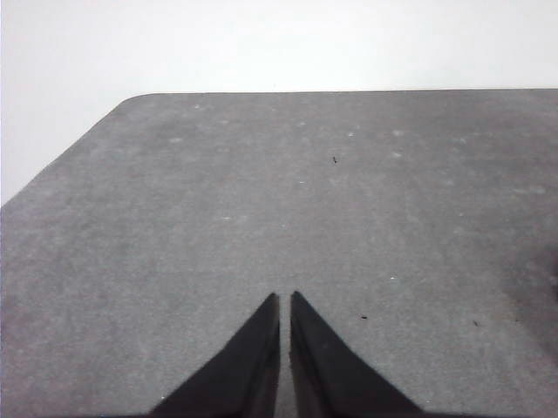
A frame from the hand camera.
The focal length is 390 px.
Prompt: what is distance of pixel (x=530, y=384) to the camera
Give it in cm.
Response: Depth: 22.7 centimeters.

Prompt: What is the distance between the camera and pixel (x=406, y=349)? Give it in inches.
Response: The camera is 9.8 inches from pixel (x=406, y=349).

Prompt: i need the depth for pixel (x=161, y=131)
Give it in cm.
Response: About 57.5 centimeters from the camera.

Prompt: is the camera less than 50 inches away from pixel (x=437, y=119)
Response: yes

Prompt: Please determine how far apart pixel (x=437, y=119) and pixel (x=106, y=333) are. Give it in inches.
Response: 20.5 inches

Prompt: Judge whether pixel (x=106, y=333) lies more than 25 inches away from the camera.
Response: no

